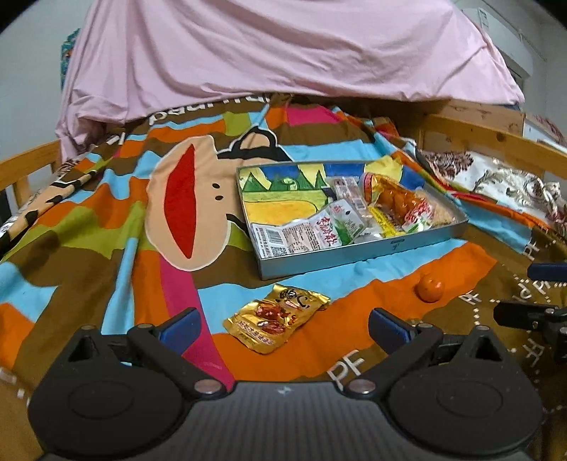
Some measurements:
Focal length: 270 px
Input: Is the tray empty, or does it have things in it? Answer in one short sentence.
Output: The tray has several packets in it.
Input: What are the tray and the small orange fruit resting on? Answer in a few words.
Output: A colourful patterned cloth
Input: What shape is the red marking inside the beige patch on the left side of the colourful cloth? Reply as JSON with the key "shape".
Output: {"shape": "leaf or teardrop"}
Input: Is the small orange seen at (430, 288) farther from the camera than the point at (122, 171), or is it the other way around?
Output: The point at (122, 171)
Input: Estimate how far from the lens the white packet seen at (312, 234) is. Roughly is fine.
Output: 358mm
